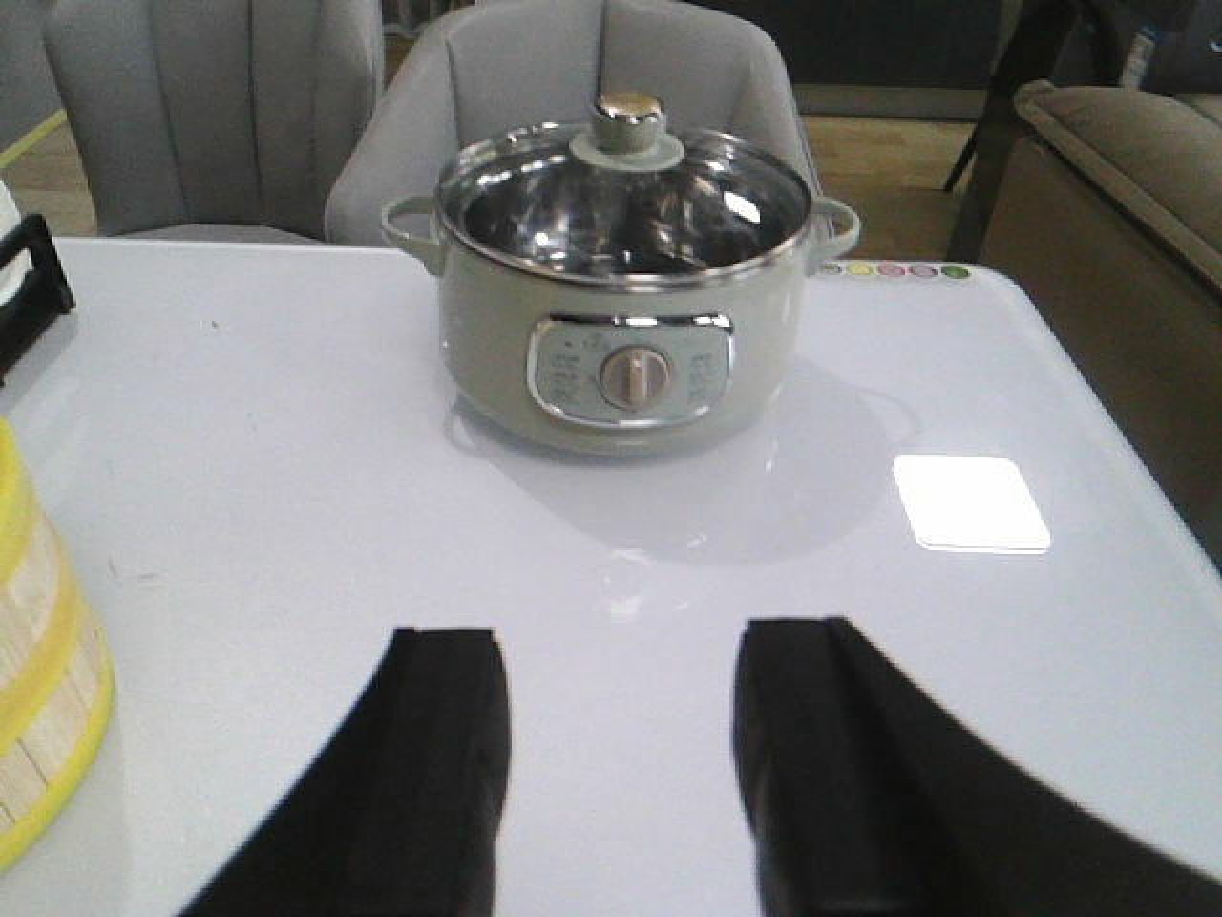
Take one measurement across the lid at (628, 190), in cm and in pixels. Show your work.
True span ~ 23.7 cm
Opposite edges: (438, 190), (808, 190)
Apparent span = 808 - 438 = 370 px
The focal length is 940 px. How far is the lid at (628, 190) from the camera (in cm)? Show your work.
Depth = focal length * true span / apparent span = 940 * 23.7 / 370 = 60.2 cm
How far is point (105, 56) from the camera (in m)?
1.314
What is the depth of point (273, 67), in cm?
133.6
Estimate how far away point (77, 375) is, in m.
0.664
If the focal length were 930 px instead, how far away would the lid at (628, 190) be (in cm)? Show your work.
Depth = focal length * true span / apparent span = 930 * 23.7 / 370 = 59.6 cm
